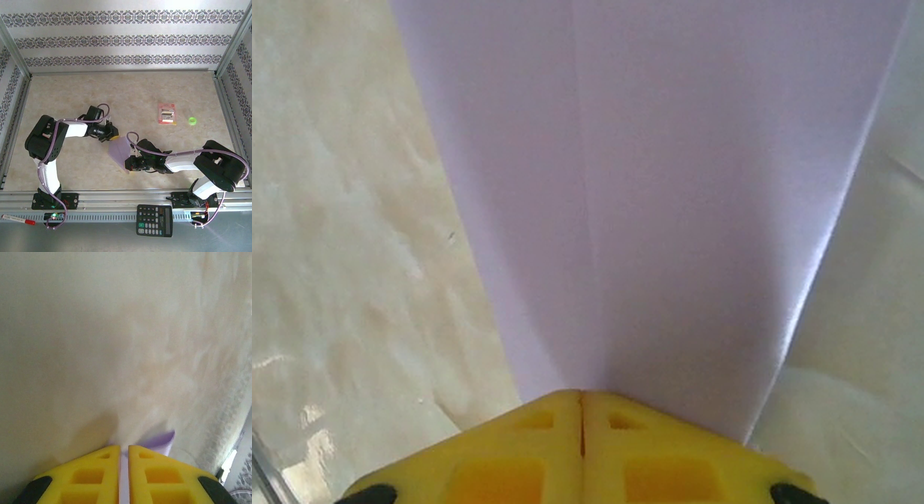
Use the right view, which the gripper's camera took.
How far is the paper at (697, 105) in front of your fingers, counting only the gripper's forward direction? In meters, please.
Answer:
0.007 m
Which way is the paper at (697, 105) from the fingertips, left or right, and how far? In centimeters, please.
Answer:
1.5 cm to the right
